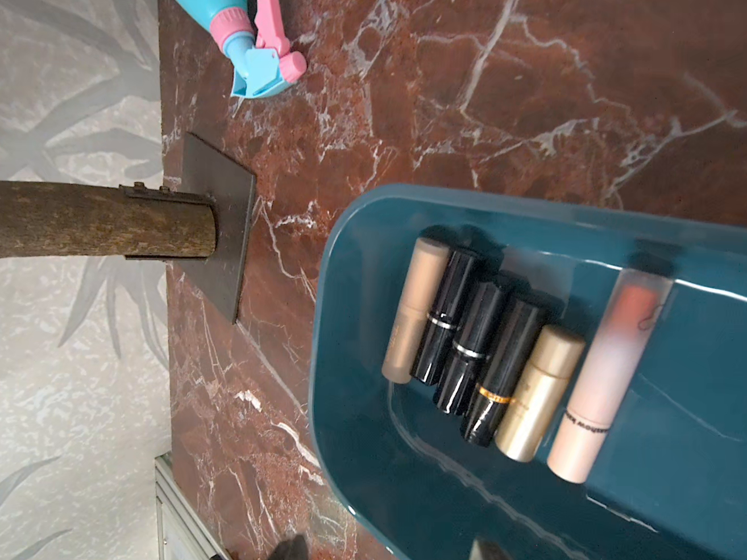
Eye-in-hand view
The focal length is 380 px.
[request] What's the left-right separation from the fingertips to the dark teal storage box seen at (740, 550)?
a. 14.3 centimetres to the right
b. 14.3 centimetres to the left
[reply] a
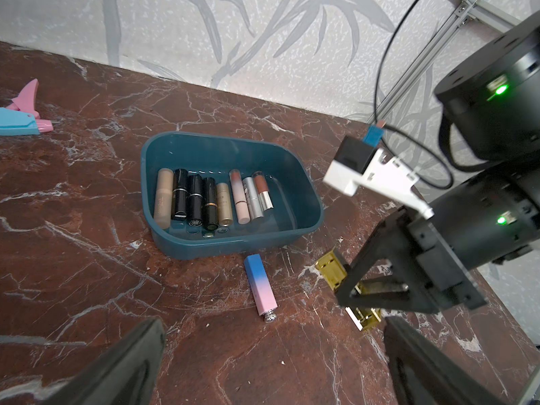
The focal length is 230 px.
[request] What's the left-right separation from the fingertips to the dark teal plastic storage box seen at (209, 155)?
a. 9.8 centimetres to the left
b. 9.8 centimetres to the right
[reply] a
